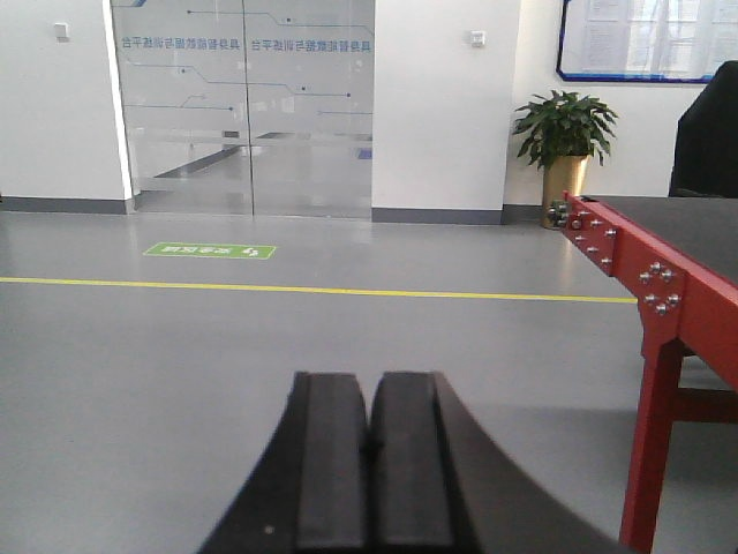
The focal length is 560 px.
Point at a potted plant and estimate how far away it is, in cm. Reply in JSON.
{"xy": [567, 126], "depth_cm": 357.5}
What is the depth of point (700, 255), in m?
0.83
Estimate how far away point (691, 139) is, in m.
2.08
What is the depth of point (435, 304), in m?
2.61
